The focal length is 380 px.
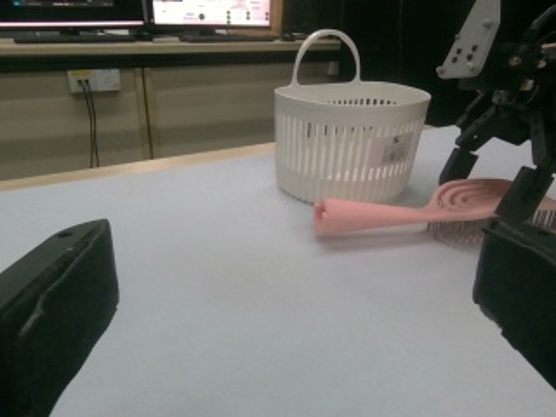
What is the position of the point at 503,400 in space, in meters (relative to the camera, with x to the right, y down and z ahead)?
(0.111, 0.095, 0.191)

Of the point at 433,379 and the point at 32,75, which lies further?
the point at 32,75

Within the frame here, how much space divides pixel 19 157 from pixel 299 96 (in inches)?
49.99

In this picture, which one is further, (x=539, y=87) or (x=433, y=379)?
(x=539, y=87)

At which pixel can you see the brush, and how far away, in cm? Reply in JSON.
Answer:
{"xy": [409, 212], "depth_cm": 31.2}

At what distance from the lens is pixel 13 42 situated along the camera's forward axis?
48.36 inches

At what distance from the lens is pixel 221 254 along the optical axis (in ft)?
0.958

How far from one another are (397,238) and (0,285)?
1.000ft

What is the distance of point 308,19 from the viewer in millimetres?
1964

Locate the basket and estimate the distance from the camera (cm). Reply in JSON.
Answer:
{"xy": [348, 139], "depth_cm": 33.4}

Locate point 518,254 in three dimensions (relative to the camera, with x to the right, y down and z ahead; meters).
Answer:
(0.048, 0.009, 0.078)

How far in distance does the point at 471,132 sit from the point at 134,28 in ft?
5.449

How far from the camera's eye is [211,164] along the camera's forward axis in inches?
18.09

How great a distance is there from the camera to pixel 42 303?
6.2cm

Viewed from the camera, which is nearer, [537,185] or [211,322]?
[211,322]

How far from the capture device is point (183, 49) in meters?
1.372

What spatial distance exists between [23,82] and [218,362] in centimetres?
135.8

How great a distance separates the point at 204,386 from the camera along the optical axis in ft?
0.613

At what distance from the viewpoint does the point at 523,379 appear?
0.203 meters
